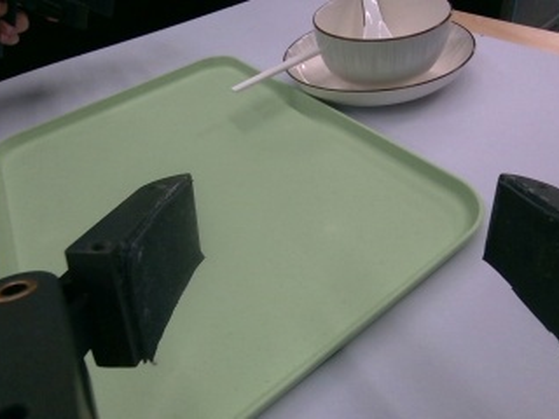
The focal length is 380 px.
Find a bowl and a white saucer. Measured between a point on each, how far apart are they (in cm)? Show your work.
Bowl: pixel (367, 60), depth: about 29.5 cm
White saucer: pixel (355, 96), depth: about 31.5 cm
Offset in the image plane: about 2.4 cm
Depth offset = 31.5 - 29.5 = 2.0 cm
Total distance = sqrt(offset in the image plane^2 + depth offset^2) = sqrt(2.4^2 + 2.0^2) = 3.1 cm
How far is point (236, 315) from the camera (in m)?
0.21
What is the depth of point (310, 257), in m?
0.23
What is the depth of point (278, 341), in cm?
19.2
